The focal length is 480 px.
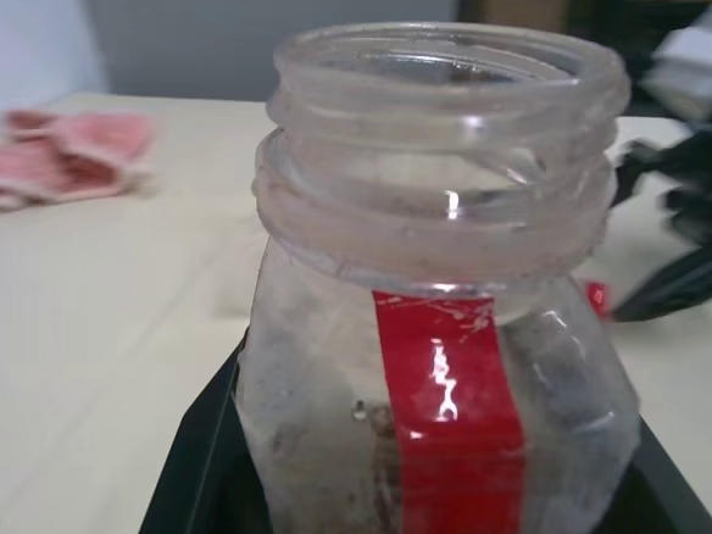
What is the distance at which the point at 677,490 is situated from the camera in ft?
0.210

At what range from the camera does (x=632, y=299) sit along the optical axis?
0.231 metres

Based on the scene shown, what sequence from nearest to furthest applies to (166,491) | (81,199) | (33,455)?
1. (166,491)
2. (33,455)
3. (81,199)

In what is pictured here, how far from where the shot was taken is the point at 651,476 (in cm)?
6.5

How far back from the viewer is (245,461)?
0.062m

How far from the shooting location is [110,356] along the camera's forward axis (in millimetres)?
259

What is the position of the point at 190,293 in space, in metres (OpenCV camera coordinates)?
(-0.103, 0.017, 0.301)

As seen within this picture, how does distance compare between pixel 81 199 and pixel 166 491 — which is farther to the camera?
pixel 81 199

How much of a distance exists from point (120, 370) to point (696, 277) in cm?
28.4

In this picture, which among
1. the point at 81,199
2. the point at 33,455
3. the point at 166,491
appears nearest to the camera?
the point at 166,491

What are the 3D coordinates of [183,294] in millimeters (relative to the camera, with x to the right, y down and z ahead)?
(-108, 17, 301)

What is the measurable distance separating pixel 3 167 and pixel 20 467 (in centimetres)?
30.9

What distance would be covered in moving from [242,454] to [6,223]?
16.63 inches

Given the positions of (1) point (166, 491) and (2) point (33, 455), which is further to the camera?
(2) point (33, 455)

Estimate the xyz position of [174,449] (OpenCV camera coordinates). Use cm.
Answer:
(-2.4, 2.4, 6.3)

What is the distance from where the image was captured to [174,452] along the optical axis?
0.062m

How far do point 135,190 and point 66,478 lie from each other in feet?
0.925

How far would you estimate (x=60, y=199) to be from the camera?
407 mm

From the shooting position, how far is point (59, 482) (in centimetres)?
19.8

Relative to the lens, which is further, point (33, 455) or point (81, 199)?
point (81, 199)

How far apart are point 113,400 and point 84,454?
3.0 cm

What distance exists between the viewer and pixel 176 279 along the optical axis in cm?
31.3
